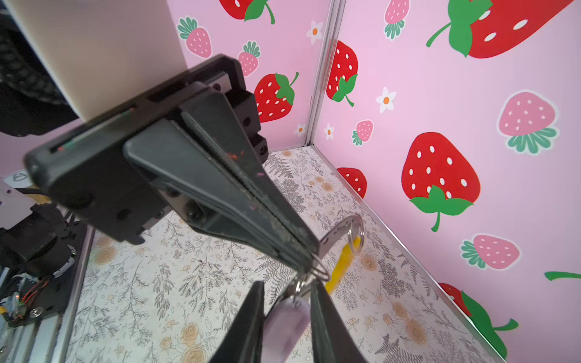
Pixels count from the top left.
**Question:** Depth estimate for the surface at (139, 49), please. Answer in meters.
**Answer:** 0.084 meters

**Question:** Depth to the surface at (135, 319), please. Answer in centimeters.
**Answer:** 37.4 centimeters

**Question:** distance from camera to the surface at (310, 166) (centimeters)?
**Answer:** 77.8 centimeters

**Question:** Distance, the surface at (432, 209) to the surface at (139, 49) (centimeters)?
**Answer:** 60.8 centimeters

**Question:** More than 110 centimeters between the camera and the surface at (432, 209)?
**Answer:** no

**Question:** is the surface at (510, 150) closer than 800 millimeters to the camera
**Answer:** yes

